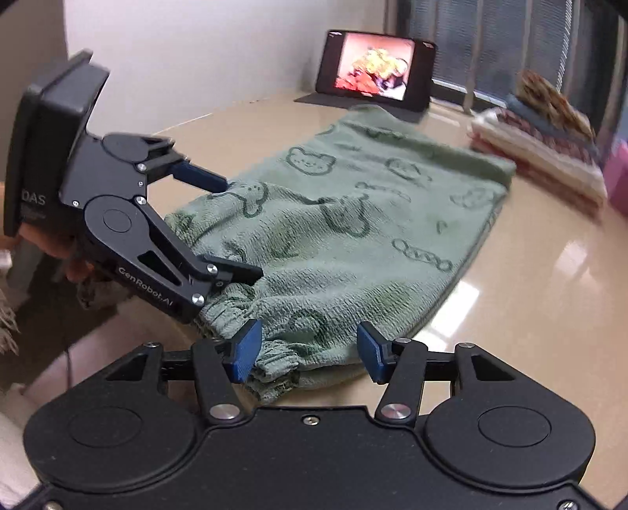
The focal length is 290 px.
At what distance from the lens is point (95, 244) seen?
11.3cm

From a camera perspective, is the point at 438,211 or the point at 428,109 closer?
the point at 438,211

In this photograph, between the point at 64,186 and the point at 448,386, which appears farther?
the point at 448,386

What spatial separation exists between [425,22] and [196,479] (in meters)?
0.986

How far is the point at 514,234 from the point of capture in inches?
10.36

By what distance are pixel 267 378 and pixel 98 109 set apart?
0.526 m

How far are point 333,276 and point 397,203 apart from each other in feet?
0.396

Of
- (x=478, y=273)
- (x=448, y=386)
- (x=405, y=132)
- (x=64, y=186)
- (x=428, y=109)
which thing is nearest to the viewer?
(x=64, y=186)

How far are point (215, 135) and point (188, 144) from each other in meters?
0.050

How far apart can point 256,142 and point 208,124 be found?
0.160m

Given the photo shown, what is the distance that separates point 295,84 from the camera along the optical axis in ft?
2.262

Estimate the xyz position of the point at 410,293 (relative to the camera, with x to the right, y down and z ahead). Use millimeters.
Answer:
(66, 25, 184)

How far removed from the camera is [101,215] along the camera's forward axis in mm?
123

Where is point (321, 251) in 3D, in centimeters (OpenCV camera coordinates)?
(0.9, -0.3, 22.5)

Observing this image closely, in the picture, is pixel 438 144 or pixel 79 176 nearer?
pixel 79 176

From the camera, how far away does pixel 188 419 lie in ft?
0.166

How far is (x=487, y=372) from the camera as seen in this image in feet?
0.231

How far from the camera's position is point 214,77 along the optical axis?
51.3 centimetres

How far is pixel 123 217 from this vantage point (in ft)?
0.442

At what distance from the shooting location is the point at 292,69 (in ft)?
2.135

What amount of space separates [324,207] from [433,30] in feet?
2.414

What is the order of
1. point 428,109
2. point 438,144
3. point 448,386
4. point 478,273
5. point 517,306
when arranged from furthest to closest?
1. point 428,109
2. point 438,144
3. point 478,273
4. point 517,306
5. point 448,386

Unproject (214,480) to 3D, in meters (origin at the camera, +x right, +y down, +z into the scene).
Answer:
(-0.016, 0.039, 0.037)
